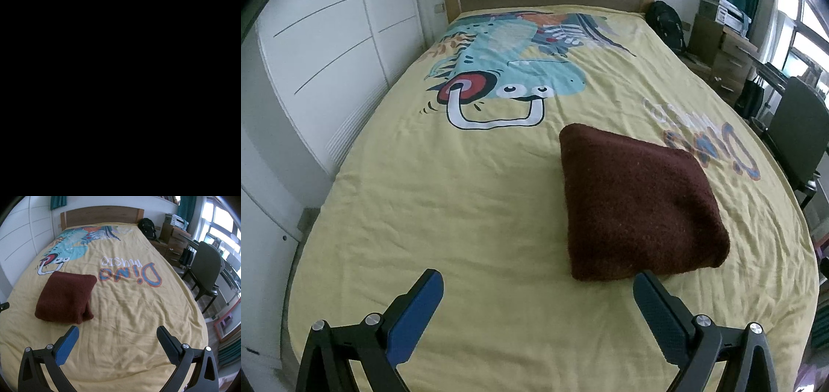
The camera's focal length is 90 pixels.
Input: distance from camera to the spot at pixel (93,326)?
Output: The camera is 318 millimeters from the spot at pixel (93,326).
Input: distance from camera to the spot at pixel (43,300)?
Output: The camera is 276 millimeters from the spot at pixel (43,300).
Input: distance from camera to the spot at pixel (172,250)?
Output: The camera is 1414 millimeters from the spot at pixel (172,250).
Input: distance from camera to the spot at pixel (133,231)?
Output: The camera is 1130 millimeters from the spot at pixel (133,231).
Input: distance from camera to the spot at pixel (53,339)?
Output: The camera is 262 millimeters from the spot at pixel (53,339).
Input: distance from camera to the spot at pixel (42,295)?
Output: The camera is 288 millimeters from the spot at pixel (42,295).
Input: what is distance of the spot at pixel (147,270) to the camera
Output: Estimated at 551 millimeters.
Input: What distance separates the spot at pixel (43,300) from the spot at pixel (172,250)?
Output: 1994 millimeters
